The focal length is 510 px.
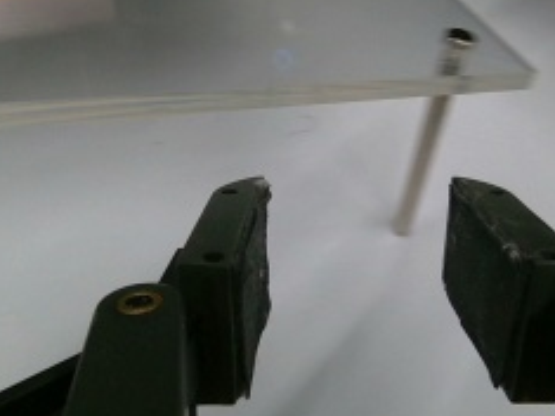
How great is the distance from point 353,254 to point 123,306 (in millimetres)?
106

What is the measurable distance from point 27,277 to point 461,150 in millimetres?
159

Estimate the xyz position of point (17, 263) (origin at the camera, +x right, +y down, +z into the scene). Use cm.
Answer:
(-7.3, 1.6, 15.2)

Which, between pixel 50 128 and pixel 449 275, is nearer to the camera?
pixel 449 275

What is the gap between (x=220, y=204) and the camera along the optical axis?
91mm

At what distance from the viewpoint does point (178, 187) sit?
17.3 centimetres

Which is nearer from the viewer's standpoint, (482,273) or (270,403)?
(482,273)

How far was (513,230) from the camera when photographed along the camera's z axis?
80mm

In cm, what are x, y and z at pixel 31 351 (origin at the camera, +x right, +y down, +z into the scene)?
(-6.4, 3.7, 13.8)

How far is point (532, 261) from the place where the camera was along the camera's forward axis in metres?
0.071

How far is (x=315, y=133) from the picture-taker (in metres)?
0.196

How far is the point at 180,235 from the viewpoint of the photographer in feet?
0.536

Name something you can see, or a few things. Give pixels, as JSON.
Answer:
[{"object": "plate", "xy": [178, 31]}]

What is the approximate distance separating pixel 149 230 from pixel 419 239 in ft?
0.291

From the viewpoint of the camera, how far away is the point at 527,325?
74 millimetres

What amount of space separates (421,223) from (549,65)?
0.425 ft

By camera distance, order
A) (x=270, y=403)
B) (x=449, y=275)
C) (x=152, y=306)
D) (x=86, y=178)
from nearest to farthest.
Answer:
(x=152, y=306)
(x=449, y=275)
(x=270, y=403)
(x=86, y=178)

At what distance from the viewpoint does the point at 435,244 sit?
0.567 ft
